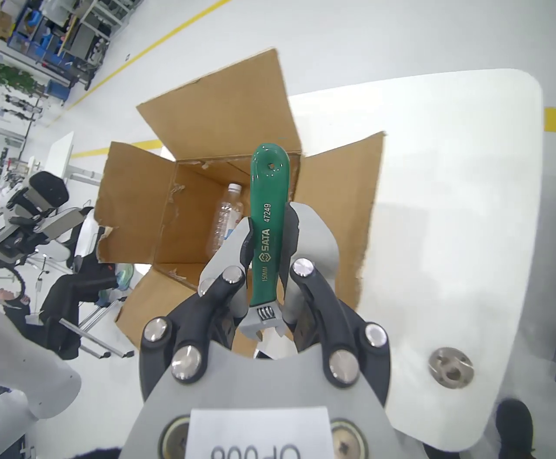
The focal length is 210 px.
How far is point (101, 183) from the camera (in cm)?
36.2
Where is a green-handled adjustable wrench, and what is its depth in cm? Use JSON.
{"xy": [267, 216], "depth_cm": 12.1}
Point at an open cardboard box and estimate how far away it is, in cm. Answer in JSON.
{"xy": [129, 205], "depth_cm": 39.6}
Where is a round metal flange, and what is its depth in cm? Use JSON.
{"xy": [451, 368], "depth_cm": 26.3}
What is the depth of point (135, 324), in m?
0.353
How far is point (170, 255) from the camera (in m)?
0.462
